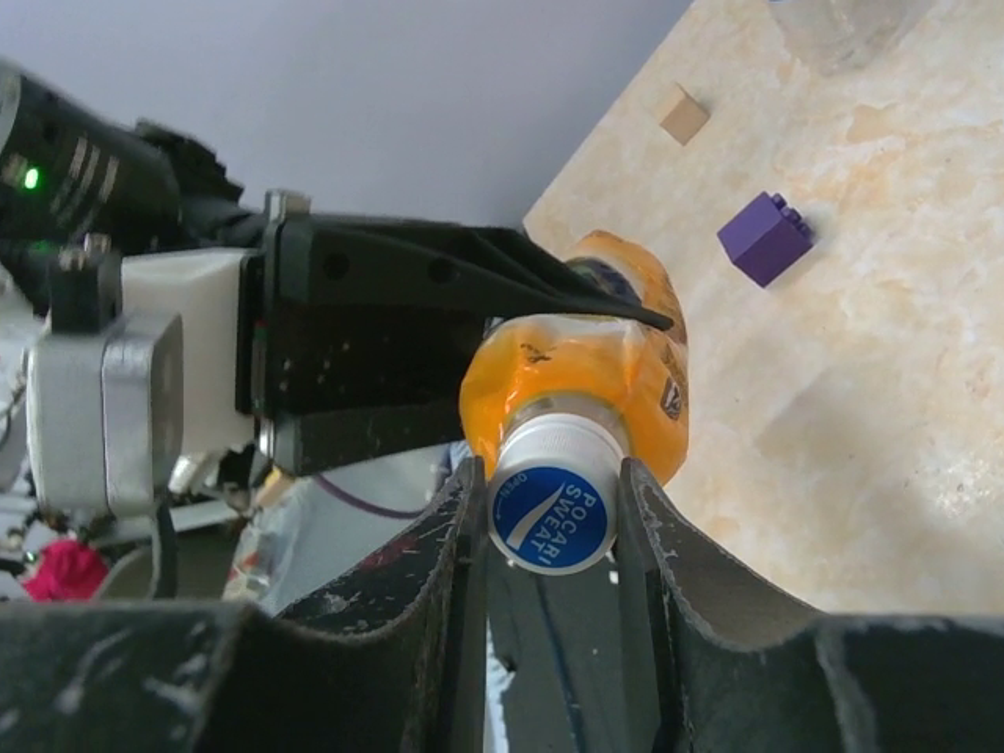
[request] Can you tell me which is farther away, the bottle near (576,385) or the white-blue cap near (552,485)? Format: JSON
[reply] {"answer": "bottle"}
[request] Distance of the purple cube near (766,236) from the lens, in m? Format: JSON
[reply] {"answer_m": 0.386}
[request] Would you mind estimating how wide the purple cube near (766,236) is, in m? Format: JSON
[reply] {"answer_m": 0.046}
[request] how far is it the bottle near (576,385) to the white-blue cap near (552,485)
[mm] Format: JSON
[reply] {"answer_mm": 38}
